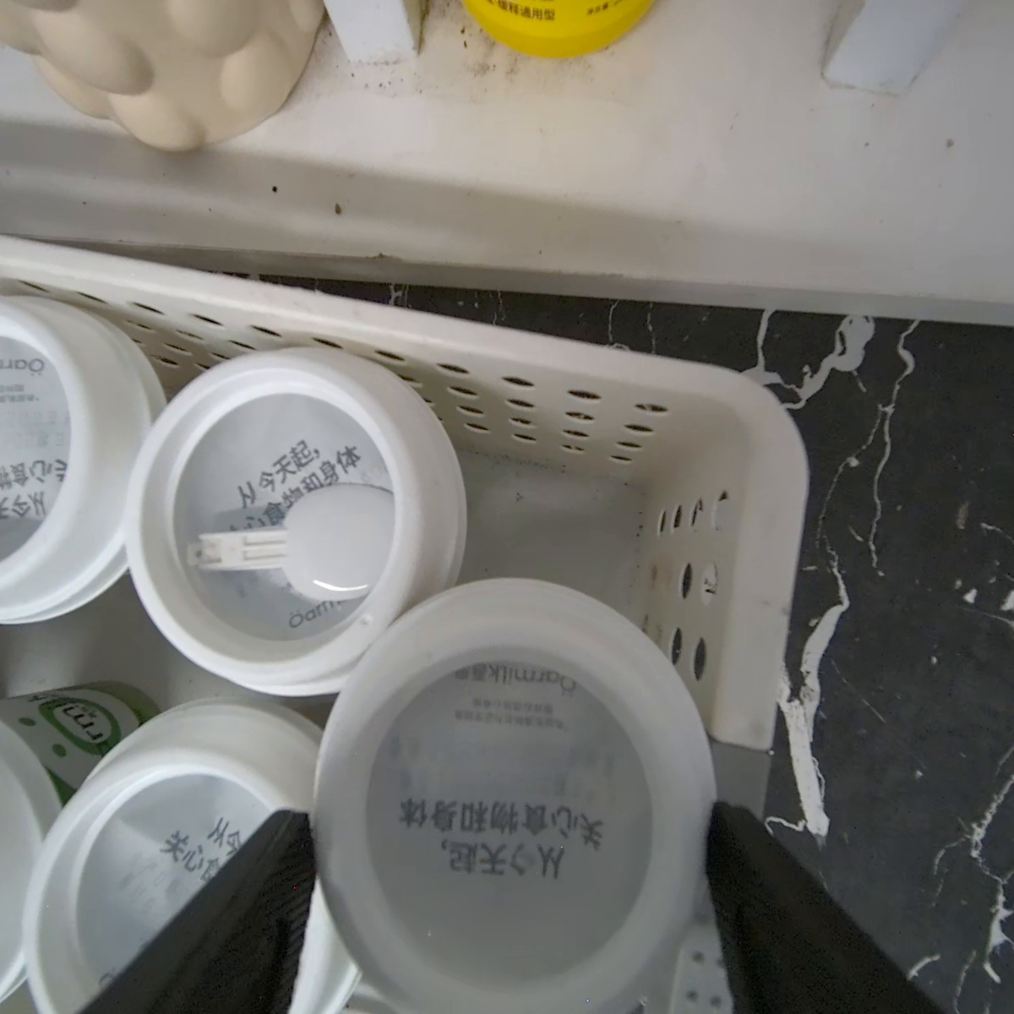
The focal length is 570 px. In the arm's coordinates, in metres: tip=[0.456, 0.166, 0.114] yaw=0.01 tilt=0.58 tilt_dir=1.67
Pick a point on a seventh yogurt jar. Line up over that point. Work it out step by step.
Seventh yogurt jar: pixel (512, 809)
Spot straight below the gripper: (515, 838)
Gap right in the image ≈ 0.000 m
Gap up in the image ≈ 0.009 m
Image right, in the arm's axes = (cos(yaw), sin(yaw)) = (cos(0.01), sin(0.01)) = (1.000, 0.010)
Image up, in the arm's axes = (-sin(yaw), cos(yaw)) = (-0.010, 1.000)
Move = gap right · image right + gap up · image up = 0.000 · (1.000, 0.010) + 0.009 · (-0.010, 1.000) = (0.000, 0.009) m
Goal = tip + move = (0.456, 0.166) + (0.000, 0.009) = (0.456, 0.175) m
Distance to move = √(0.000² + 0.009²) = 0.009 m
Lined up to begin with (within 0.02 m)? 0.009 < 0.02, so yes
